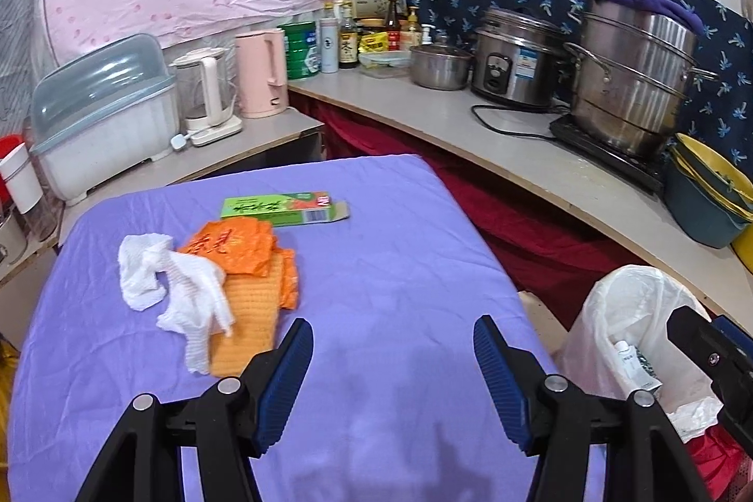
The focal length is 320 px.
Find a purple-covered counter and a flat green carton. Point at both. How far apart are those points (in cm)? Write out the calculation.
Purple-covered counter: at (391, 274), depth ≈ 36.0 cm
Flat green carton: at (285, 211), depth ≈ 39.1 cm
Offset in the image plane ≈ 15.4 cm
Depth offset = 39.1 - 36.0 = 3.1 cm
Total distance = sqrt(offset in the image plane^2 + depth offset^2) = sqrt(15.4^2 + 3.1^2) = 15.7 cm
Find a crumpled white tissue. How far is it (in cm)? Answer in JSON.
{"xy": [175, 287], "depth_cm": 28.5}
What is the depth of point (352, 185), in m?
0.492
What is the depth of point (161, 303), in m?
0.291
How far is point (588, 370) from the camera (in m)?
0.270
